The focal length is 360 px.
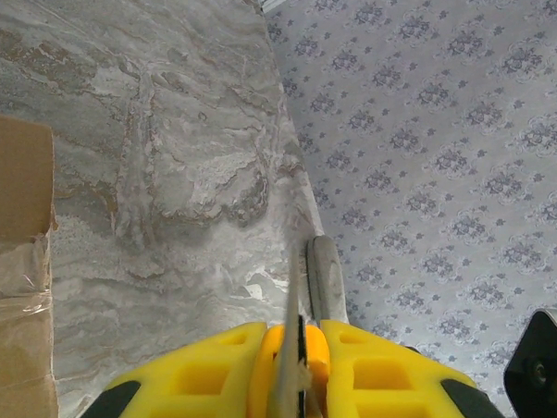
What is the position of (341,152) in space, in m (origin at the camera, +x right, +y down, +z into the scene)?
(0.123, -0.110, 0.702)

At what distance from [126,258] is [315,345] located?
0.304 m

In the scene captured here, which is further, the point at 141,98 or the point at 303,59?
the point at 303,59

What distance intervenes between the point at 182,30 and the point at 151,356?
389mm

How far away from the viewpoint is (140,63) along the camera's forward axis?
398 mm

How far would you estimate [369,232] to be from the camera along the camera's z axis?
2.289ft

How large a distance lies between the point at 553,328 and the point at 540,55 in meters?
0.563

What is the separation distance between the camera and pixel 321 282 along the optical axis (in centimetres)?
56.7

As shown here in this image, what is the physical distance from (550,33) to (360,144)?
1.046ft

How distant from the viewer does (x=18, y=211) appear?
0.419ft

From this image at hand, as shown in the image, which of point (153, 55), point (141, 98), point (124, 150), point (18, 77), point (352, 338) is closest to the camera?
point (352, 338)

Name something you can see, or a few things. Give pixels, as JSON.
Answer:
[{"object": "yellow-and-black utility knife", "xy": [293, 288]}]

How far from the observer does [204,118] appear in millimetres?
463

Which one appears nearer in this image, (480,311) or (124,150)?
(124,150)

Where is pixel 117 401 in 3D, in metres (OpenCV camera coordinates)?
(-0.026, 0.031, 0.057)

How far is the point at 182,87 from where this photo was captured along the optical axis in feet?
1.455

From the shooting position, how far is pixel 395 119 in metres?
0.638

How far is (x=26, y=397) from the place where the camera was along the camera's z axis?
0.117m
